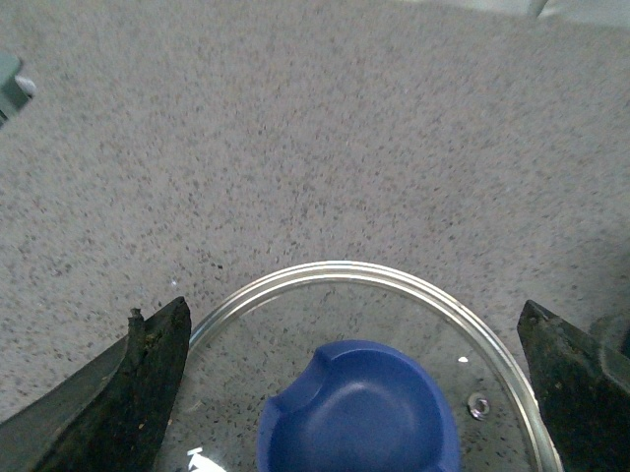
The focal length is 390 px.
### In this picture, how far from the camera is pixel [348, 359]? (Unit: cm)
Maybe 12.5 cm.

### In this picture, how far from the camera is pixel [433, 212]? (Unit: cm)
Maybe 22.4 cm.

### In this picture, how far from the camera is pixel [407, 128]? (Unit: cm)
Maybe 26.1 cm.

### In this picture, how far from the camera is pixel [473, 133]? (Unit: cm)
Maybe 26.0 cm.

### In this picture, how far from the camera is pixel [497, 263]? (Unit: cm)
Maybe 20.7 cm.

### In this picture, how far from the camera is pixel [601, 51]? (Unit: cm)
Maybe 31.3 cm.

